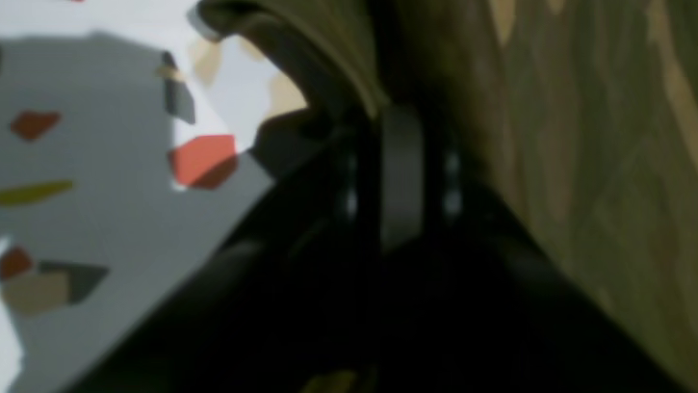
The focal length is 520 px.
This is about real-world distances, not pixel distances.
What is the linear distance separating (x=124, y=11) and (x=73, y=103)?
25 mm

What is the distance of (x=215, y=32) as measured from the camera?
0.422 feet

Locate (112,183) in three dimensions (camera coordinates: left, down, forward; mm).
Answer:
(52, -3, 121)

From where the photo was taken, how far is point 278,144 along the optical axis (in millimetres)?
127

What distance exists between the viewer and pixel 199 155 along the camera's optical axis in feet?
0.409

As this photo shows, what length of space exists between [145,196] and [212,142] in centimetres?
1.9

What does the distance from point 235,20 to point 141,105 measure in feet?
0.097

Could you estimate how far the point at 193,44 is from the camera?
0.419 feet

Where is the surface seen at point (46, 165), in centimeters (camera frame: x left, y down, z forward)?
(6.6, -0.7, 12.0)

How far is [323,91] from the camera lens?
128mm

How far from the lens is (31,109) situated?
121 mm

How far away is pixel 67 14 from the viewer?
0.409 ft

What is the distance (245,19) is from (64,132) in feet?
0.157

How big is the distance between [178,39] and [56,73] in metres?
0.028

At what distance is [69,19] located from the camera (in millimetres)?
124

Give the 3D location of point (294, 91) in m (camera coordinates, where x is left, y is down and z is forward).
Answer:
(0.013, -0.026, 0.129)

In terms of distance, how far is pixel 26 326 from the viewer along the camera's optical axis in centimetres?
11.6

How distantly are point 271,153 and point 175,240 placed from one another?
2.9 cm
